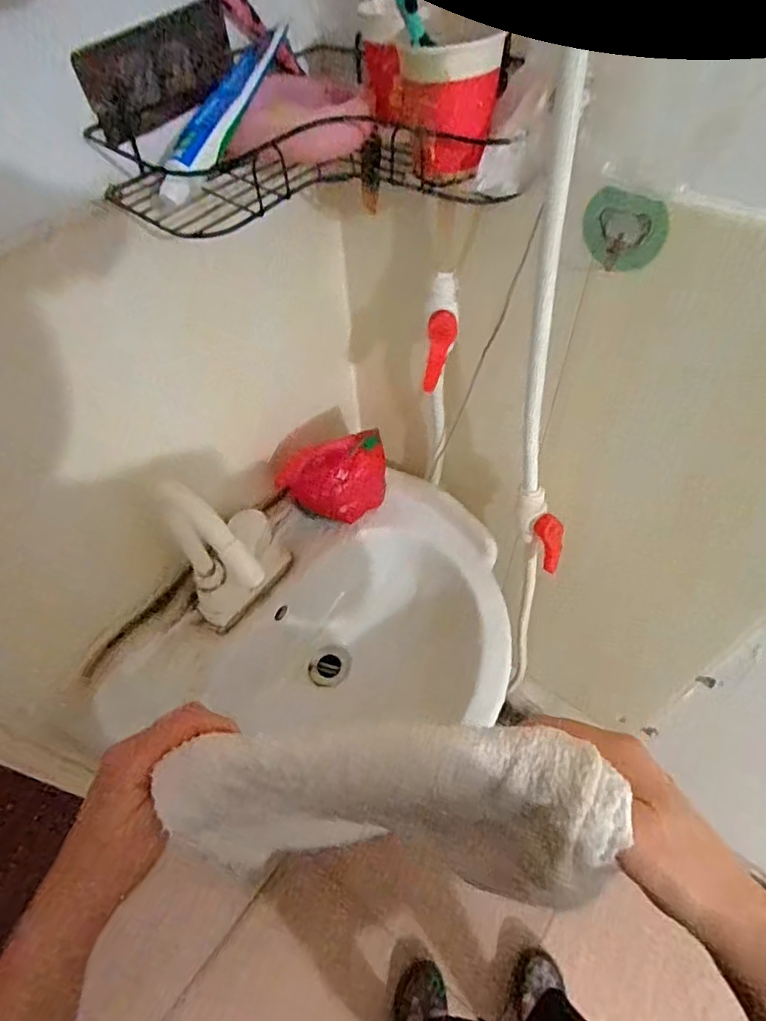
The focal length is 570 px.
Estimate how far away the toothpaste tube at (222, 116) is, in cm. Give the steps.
Endpoints: (280, 26), (165, 205)
Actual size ≈ 15.5 cm
Apparent size = √((280 - 165)² + (205 - 26)²) = 213 px
Distance from the camera = focal length × actual size / apparent size = 570 × 15.5 / 213 = 41.5 cm
